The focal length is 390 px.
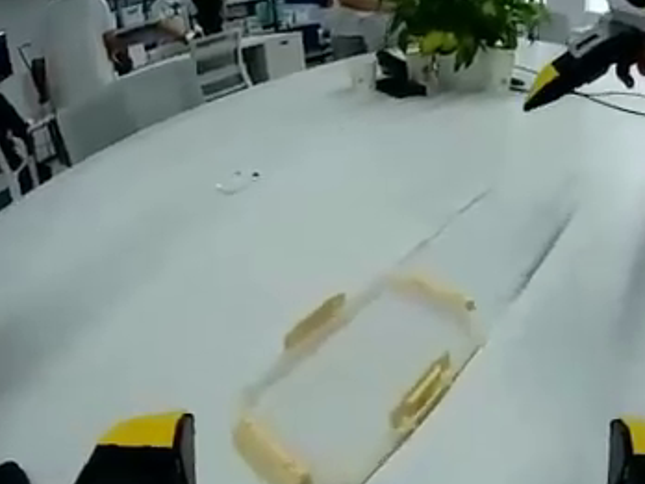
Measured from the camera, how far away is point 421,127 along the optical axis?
25.88 inches

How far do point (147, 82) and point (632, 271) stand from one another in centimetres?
119.3

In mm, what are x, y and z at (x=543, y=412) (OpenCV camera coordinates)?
(142, 116, 212)

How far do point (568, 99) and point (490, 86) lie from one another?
0.193 meters

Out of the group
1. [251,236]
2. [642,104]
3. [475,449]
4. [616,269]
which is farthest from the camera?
[642,104]

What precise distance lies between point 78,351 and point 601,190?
64.4 cm

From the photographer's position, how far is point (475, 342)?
273mm

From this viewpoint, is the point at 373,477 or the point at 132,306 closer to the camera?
the point at 373,477

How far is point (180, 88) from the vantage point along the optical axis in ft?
3.498

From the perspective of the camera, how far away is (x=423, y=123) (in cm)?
67.0

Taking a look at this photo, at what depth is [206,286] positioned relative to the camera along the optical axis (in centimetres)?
38.3

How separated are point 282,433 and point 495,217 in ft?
1.023

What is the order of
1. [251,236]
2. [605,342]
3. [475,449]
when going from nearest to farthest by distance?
[475,449] < [605,342] < [251,236]

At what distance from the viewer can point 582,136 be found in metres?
0.561

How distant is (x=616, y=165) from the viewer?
46.1 centimetres

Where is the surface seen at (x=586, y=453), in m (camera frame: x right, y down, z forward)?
(0.158, 0.137, 0.179)

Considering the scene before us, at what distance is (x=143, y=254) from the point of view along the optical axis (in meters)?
0.453

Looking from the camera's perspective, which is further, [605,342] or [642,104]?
[642,104]

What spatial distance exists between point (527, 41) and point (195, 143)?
1665mm

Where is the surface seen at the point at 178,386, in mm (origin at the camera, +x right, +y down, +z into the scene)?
(-120, 113, 286)

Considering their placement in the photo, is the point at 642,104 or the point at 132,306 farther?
the point at 642,104

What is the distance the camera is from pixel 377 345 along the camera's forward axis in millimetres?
289

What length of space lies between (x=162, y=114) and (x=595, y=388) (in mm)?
1169
